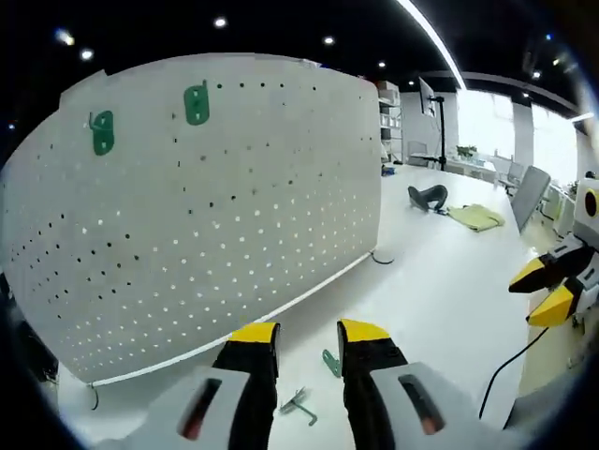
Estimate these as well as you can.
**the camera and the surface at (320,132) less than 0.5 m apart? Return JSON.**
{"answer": true}

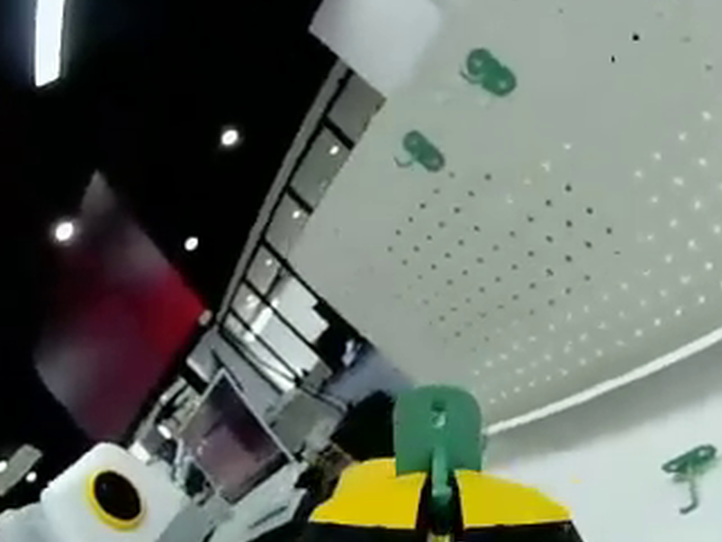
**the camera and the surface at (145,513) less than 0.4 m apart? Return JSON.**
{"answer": true}

